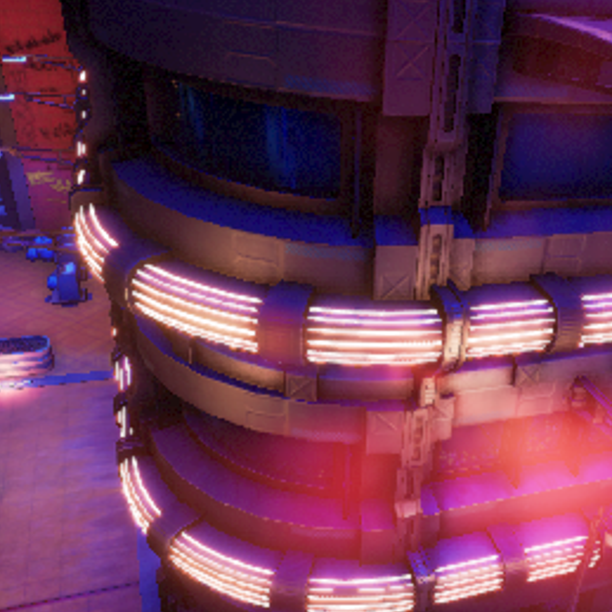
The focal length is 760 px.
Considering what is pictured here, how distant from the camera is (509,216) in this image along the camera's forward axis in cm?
998

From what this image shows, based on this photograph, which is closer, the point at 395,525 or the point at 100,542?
the point at 395,525

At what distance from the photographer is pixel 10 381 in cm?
2484

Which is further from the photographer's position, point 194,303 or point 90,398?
point 90,398

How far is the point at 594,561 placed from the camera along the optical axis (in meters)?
12.0

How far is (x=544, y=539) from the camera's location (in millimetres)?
11952

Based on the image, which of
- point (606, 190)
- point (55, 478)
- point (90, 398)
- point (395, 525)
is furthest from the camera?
point (90, 398)

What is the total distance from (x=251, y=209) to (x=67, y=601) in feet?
37.6

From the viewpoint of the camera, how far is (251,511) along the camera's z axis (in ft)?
39.0

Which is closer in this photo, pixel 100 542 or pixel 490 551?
pixel 490 551

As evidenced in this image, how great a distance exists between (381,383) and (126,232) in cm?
404

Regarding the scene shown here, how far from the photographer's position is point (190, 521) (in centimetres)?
1254

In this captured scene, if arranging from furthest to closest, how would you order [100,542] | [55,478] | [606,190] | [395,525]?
[55,478] > [100,542] > [395,525] > [606,190]

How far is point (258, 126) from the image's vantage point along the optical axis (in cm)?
975

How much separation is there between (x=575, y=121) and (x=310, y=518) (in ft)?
22.9

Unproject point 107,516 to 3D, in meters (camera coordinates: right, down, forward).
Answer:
(-4.73, 5.30, 19.50)

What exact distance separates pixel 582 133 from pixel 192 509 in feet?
27.7

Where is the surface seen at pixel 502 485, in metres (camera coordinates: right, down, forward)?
(3.33, 3.05, 12.14)

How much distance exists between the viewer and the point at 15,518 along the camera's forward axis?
19.6 m

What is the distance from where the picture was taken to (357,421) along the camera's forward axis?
34.4ft

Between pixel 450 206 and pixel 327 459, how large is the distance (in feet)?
15.6

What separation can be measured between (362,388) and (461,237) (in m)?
2.53

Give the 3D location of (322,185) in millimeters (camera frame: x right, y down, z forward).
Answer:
(291, -1458, 9807)
